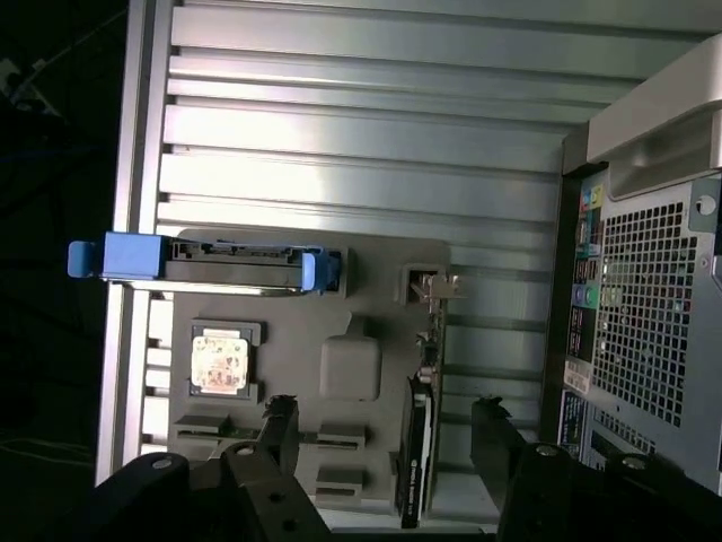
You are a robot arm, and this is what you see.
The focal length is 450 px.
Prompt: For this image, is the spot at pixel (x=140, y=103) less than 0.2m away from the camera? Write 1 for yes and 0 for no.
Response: 0

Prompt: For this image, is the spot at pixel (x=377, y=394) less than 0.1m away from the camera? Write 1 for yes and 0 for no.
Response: 0

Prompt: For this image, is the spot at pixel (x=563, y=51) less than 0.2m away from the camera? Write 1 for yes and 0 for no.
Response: 0

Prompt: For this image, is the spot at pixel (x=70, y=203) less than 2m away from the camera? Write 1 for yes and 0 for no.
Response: 1

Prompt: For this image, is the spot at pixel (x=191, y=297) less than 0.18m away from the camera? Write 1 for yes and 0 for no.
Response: 0

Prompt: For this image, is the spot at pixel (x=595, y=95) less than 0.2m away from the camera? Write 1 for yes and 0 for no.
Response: 0

